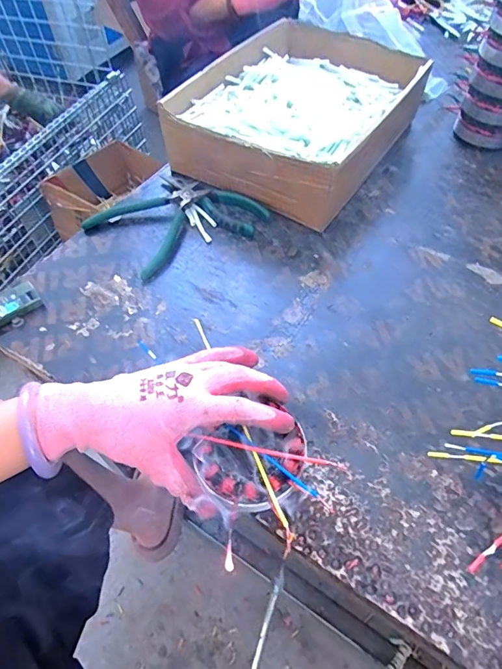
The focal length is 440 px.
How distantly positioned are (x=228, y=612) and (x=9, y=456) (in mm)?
636

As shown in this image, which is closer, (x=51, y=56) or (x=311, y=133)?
(x=311, y=133)

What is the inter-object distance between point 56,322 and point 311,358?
0.855 ft

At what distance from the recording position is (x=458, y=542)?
0.323m

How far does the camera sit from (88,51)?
1.223m

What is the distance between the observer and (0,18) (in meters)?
1.202

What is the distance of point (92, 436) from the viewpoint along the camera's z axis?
0.298 meters

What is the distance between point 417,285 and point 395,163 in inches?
9.07

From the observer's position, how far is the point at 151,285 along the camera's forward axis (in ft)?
1.564

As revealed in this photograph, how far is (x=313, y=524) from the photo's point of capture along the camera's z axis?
331mm

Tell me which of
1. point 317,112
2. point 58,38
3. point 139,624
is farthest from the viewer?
point 58,38

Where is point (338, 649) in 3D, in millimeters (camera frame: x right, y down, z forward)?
(151, 544, 750)

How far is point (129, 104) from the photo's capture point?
125.1 cm

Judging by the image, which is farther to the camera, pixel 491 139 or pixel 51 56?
pixel 51 56

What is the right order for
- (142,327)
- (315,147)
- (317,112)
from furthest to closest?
1. (317,112)
2. (315,147)
3. (142,327)

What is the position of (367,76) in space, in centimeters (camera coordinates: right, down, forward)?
(17.3, -38.4, 64.6)

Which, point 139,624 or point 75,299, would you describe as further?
point 139,624

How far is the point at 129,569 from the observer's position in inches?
32.23

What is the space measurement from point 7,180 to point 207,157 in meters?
0.706

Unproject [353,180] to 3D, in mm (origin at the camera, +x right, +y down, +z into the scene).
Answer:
(120, -182, 512)

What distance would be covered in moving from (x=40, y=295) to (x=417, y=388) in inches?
15.24

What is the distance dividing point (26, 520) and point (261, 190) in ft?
1.427

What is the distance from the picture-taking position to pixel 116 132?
49.33 inches
